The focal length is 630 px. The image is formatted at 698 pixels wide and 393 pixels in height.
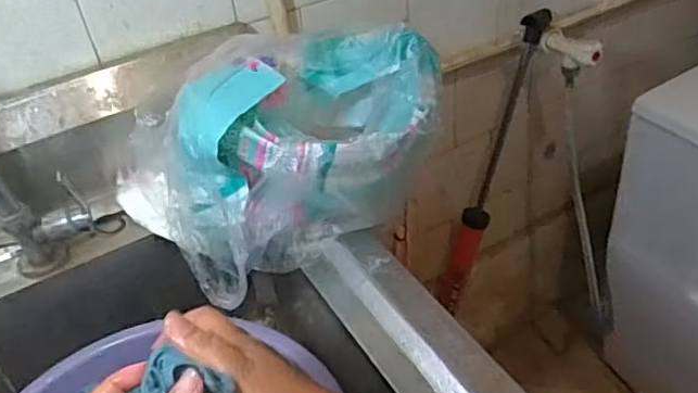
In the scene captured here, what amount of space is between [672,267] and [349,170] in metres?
0.686

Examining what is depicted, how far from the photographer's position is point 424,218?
3.471ft

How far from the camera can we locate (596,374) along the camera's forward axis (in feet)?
4.167

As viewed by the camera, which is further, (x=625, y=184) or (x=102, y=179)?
(x=625, y=184)

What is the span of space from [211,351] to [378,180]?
0.264 metres

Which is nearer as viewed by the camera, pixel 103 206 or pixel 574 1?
pixel 103 206

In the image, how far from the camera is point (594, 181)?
1.284 m

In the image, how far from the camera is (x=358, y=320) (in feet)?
1.720

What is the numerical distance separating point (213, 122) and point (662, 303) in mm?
879

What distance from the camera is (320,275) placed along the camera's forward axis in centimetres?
57.3

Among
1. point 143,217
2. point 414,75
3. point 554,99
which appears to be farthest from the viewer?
point 554,99

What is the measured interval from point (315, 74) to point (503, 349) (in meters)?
0.954

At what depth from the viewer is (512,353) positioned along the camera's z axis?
137.4 cm

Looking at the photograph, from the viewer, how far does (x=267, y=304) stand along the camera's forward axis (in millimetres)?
750

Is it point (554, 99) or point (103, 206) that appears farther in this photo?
point (554, 99)

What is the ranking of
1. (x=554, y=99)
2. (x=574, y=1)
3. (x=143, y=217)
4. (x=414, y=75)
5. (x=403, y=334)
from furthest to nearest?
(x=554, y=99), (x=574, y=1), (x=143, y=217), (x=414, y=75), (x=403, y=334)

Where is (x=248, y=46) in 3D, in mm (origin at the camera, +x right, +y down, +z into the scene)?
(-91, -135, 566)

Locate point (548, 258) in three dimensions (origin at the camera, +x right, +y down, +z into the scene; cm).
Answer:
(42.0, 13.1, 132.7)

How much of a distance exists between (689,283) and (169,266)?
2.574 feet

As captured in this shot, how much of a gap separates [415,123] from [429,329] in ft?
0.580

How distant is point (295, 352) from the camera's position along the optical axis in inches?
22.46

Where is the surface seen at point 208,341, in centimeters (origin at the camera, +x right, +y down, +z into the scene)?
(-8.1, 8.3, 36.3)

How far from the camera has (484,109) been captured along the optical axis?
98.2cm
